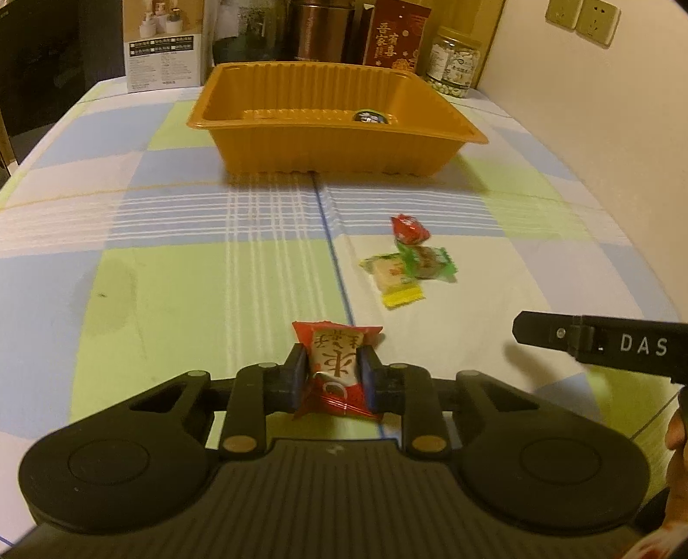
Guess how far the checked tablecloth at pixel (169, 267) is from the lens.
19.9 centimetres

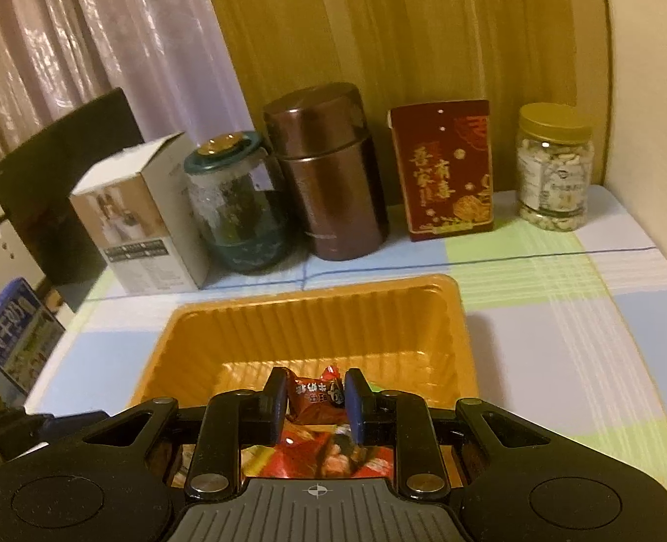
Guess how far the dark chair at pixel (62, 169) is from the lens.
56.1 centimetres

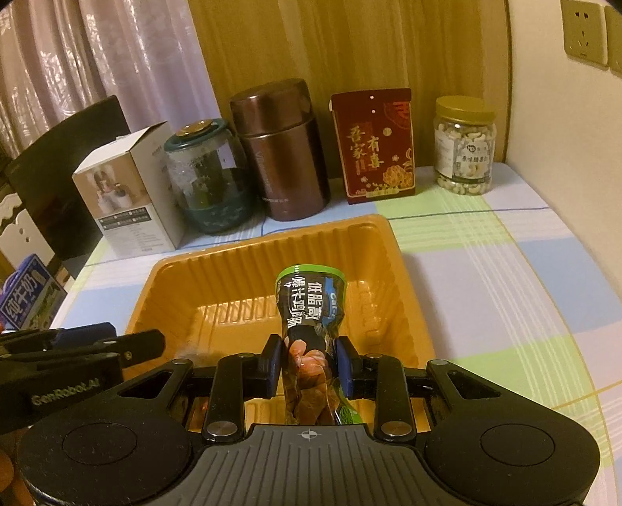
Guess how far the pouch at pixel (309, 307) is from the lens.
15.2 centimetres

